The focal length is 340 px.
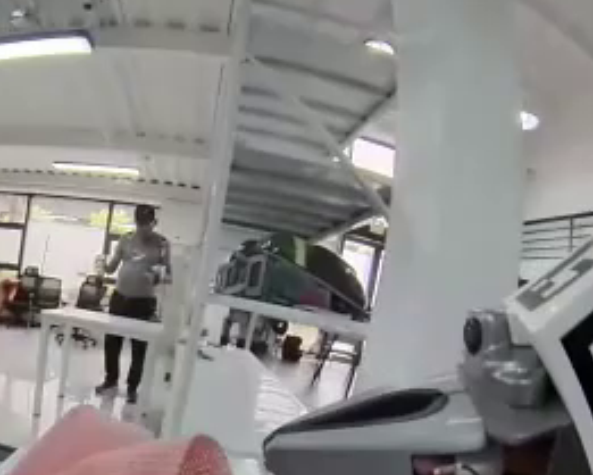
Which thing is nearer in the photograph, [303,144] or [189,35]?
[303,144]

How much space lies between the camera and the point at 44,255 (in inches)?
140.35

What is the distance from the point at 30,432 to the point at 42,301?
8.736 ft

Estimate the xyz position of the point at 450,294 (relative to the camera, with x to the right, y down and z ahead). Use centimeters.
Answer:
(30.2, 9.4, 70.8)

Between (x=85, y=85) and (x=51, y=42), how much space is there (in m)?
1.121

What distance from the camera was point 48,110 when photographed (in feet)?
10.222

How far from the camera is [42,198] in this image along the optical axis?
3.678m

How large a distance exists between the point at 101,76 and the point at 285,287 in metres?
2.868

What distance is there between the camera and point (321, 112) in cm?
154.5

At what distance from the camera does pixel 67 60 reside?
2.474m

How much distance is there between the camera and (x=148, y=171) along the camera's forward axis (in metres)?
4.259

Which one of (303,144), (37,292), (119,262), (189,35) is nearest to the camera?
(303,144)

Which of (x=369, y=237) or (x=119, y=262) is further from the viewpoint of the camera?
(x=369, y=237)

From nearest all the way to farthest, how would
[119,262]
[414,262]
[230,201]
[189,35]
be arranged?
[414,262] < [230,201] < [189,35] < [119,262]

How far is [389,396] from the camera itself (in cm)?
19.5

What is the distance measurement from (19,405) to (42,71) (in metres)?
2.913

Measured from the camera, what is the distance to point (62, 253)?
12.038 ft

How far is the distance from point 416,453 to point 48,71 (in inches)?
140.90

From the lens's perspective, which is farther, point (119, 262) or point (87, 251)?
point (87, 251)

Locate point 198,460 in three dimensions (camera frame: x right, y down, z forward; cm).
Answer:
(-2.8, 7.4, 9.7)

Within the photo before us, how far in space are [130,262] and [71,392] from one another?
1.241 m

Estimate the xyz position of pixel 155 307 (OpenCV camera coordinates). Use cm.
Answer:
(-112.2, 54.7, 263.4)

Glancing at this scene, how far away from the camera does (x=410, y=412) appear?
0.179 metres
